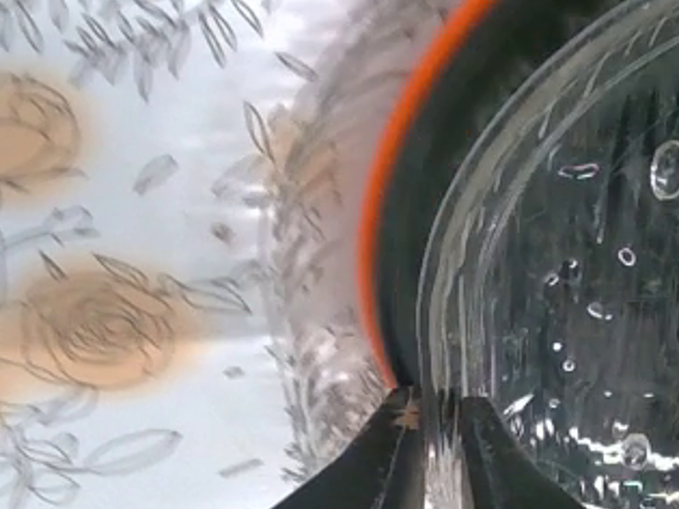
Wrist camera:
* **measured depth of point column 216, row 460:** 181 millimeters
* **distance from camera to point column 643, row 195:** 132 millimeters
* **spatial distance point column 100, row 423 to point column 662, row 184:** 117 millimeters
